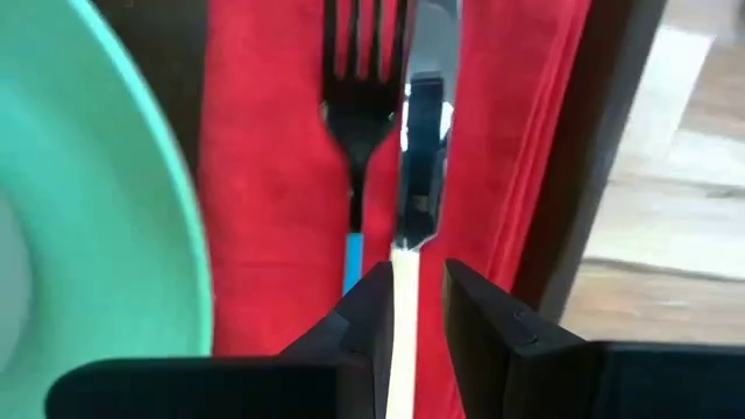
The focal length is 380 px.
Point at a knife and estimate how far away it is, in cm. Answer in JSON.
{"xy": [435, 42], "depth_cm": 12.3}
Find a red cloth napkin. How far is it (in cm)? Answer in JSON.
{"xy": [272, 174], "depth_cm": 13.5}
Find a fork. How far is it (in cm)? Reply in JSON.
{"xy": [361, 105], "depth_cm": 12.8}
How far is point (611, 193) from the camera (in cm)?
14.4
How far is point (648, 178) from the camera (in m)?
0.143
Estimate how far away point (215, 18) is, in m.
0.120
